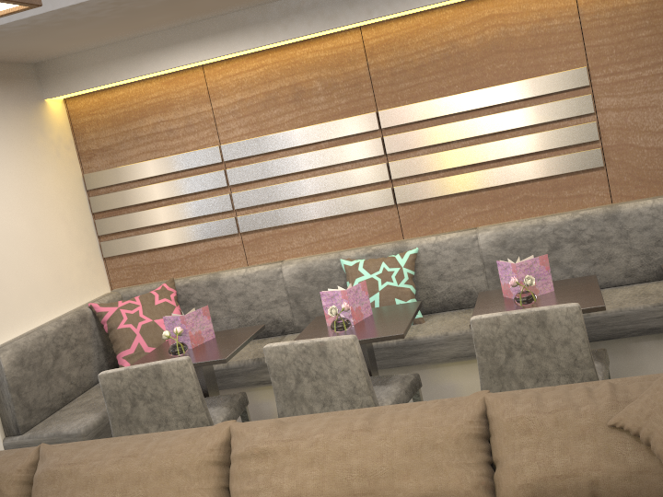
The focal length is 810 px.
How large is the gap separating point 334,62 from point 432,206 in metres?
0.92

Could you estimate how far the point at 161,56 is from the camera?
4.28 meters

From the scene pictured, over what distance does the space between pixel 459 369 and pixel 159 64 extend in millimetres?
2209

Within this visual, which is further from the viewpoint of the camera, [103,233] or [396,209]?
[103,233]

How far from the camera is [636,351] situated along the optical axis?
146 inches

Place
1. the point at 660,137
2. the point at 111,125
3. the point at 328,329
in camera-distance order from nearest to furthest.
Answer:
the point at 328,329 < the point at 660,137 < the point at 111,125

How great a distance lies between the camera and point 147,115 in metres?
4.57

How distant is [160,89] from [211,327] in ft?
4.85

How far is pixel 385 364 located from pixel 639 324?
45.8 inches

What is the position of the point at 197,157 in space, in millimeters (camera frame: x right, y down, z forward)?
(-746, -506, 4524)

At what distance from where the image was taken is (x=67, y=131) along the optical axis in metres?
4.66

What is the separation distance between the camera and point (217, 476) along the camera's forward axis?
2471mm

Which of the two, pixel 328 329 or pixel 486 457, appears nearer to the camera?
pixel 486 457

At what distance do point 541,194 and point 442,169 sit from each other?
0.52 m

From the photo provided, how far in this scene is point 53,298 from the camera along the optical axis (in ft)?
14.1

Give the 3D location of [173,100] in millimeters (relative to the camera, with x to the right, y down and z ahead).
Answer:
(-879, -823, 4510)

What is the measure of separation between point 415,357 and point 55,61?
2518 millimetres

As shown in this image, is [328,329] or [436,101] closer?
[328,329]

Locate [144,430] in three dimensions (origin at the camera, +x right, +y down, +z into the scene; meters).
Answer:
(-0.73, 0.71, 3.23)

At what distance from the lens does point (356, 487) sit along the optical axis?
2.27 m

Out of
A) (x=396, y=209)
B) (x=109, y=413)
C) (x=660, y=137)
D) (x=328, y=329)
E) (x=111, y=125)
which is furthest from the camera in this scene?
(x=111, y=125)

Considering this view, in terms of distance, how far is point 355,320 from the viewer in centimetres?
353

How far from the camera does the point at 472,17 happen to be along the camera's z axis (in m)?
4.03
